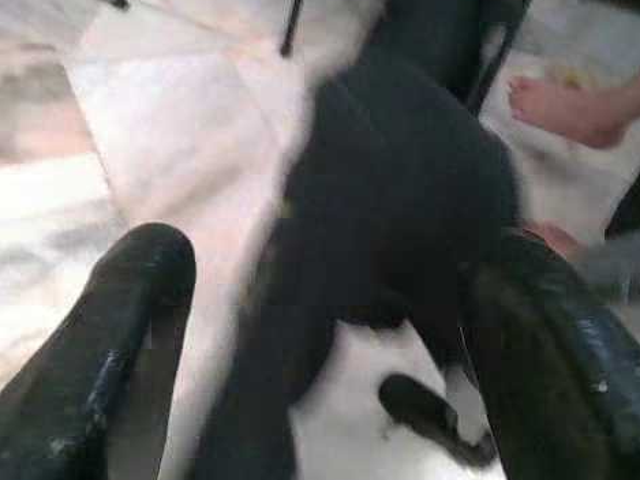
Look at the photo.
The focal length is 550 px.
How far back from the lens is pixel (173, 261)? Reply in plain English.
It's 8.5 centimeters away.
What's the depth to pixel (184, 252)? Reply in plain English.
It's 9.4 centimeters away.
Taking pixel (97, 242) as the closer one, how much farther is pixel (178, 85)? Reply in plain English.
Roughly 16.9 centimeters.
Guess how far pixel (156, 291) is from the lens. Reply in plain English.
The camera is 7.4 centimeters from pixel (156, 291).
